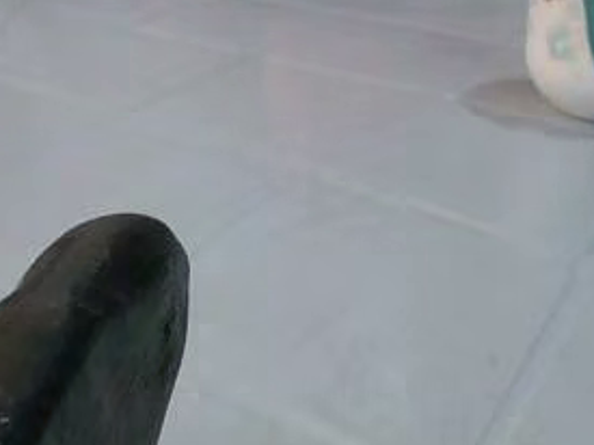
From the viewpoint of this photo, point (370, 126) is 37.4 cm away.
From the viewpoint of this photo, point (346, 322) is 23.9 cm away.
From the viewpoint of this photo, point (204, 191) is 31.9 cm away.
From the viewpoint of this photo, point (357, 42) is 49.5 cm away.
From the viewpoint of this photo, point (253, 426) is 20.2 cm away.
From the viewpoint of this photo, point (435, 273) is 26.1 cm away.
